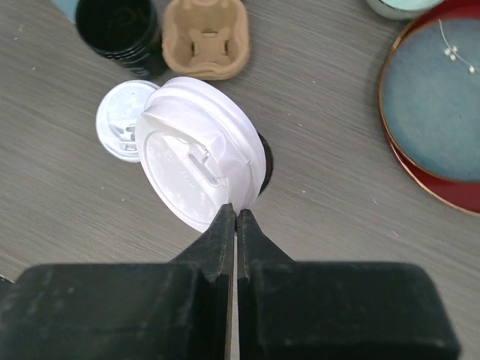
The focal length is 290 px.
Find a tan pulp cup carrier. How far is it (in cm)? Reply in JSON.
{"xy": [205, 46], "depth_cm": 39.7}
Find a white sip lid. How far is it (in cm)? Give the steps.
Pixel: (202, 153)
Opposite edges: (158, 89), (239, 210)
Apparent size = √((239 - 158)² + (210 - 89)²) = 146 px
Real size ≈ 6.5 cm
Distance = focal length · real size / apparent size = 290 · 6.5 / 146 = 12.9 cm
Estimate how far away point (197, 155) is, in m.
0.137
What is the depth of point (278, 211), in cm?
39.6
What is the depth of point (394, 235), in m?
0.387
